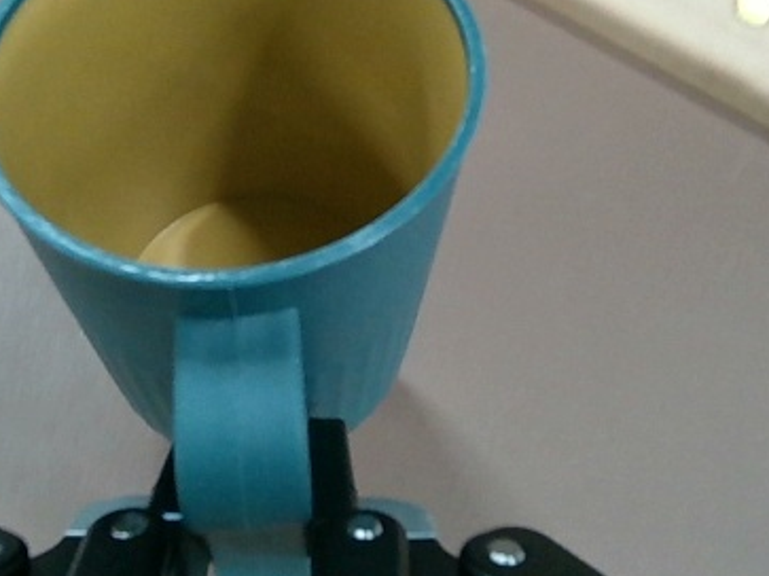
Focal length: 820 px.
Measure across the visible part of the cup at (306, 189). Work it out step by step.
True size ~ 7.3 cm
Endpoints: (79, 322), (483, 86)
Apparent size = sqrt((483 - 79)**2 + (322 - 86)**2) = 468 px
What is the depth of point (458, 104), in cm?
13.4
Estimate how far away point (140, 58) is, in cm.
16.6
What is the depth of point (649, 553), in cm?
21.7
